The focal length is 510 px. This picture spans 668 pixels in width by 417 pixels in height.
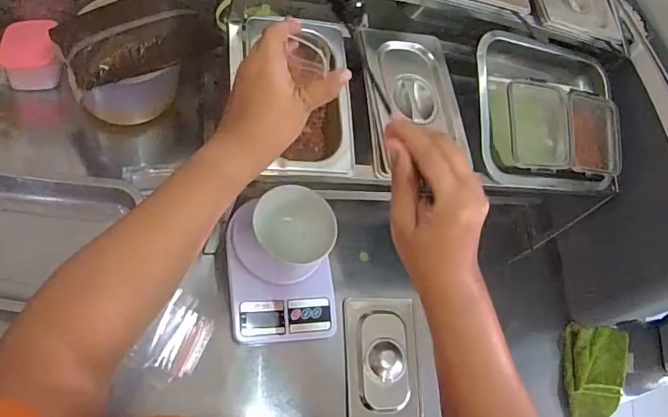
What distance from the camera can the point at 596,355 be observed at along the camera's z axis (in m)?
0.806

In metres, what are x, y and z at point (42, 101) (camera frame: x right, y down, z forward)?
(-0.472, -0.180, 0.717)

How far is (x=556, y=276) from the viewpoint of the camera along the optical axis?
86.3cm

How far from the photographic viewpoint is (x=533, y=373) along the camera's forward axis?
842 mm

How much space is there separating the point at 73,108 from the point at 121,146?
0.107 m

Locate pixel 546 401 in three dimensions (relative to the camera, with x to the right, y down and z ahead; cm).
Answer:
(38.5, 33.2, 78.9)

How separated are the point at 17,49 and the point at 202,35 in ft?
0.942

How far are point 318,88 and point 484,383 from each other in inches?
10.87

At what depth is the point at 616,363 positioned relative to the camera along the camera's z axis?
83.0 centimetres

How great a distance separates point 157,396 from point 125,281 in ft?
1.012

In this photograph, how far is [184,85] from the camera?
29.78 inches

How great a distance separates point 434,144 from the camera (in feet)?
1.113

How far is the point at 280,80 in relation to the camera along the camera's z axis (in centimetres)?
40.9

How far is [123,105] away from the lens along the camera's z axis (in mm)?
711

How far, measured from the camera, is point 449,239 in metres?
0.337

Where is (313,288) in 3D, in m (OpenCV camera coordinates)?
(-0.026, 0.106, 0.671)
